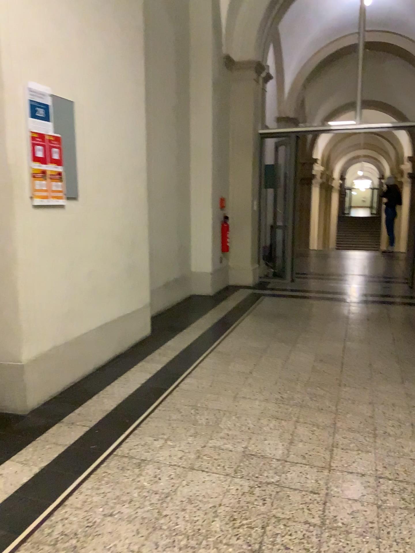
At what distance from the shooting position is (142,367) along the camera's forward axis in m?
3.35

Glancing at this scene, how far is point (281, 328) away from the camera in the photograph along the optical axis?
432 cm

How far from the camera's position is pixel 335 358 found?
3529 millimetres

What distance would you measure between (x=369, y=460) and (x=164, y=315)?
9.70 feet

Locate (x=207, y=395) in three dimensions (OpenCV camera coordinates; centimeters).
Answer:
(1, 79, 288)

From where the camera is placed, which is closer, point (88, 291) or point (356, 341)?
point (88, 291)

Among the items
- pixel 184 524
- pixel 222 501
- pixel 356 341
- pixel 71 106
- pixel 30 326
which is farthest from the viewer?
pixel 356 341

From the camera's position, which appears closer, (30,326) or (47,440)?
(47,440)

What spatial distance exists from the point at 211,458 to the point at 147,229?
7.51 ft

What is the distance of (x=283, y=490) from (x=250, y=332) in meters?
2.29

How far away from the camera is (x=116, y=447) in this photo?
2.25 metres

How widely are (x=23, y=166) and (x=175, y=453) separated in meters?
1.72

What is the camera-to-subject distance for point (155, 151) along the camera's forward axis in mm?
4316

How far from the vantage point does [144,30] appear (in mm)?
3869

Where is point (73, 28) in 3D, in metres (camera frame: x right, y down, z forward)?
(-0.84, -1.52, 2.87)

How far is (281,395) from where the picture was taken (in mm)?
2871

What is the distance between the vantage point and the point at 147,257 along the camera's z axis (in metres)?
4.04

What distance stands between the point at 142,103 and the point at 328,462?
3059 mm

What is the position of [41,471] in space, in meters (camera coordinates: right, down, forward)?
(-0.74, 0.90, 2.04)

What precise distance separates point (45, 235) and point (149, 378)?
3.92 feet

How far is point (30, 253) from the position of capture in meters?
2.61

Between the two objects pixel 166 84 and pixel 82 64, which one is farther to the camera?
pixel 166 84

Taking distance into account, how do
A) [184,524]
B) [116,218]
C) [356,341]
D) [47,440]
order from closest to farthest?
[184,524]
[47,440]
[116,218]
[356,341]
